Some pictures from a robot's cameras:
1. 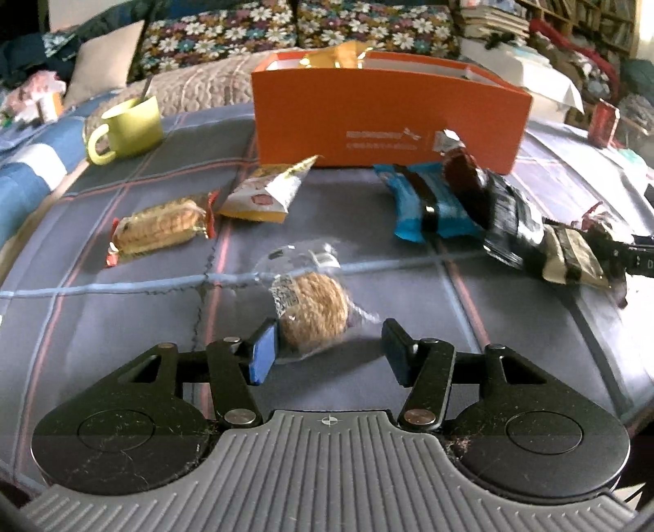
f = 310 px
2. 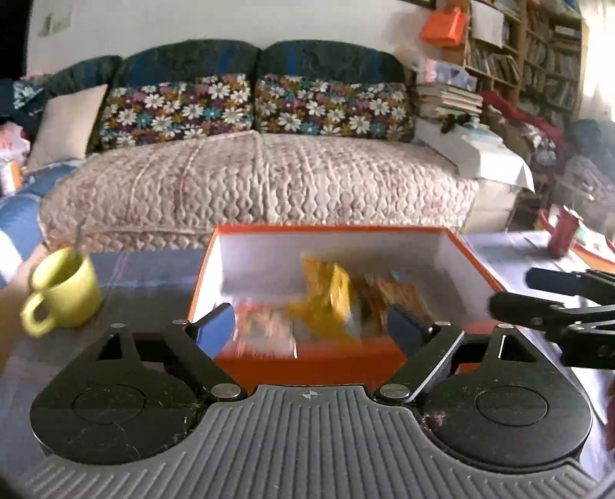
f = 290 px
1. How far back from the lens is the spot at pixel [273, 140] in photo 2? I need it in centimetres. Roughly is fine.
The camera is 103 cm from the spot at pixel [273, 140] in photo 2.
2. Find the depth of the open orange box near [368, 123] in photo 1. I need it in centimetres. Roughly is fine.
Roughly 26 cm from the viewpoint.
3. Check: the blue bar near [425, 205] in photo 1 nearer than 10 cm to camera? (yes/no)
No
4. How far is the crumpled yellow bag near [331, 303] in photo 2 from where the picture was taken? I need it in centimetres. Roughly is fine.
It's about 27 cm away.
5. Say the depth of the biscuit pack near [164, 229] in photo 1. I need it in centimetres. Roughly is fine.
It's 21 cm away.
